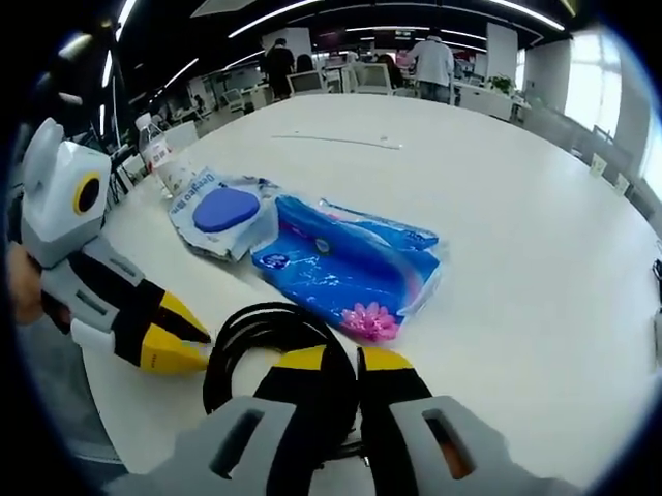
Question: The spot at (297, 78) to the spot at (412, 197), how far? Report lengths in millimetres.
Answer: ~2829 millimetres.

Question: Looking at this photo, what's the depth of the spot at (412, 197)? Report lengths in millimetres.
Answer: ~231 millimetres.

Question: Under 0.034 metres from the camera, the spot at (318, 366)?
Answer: No.

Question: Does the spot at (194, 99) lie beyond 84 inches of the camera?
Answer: Yes.

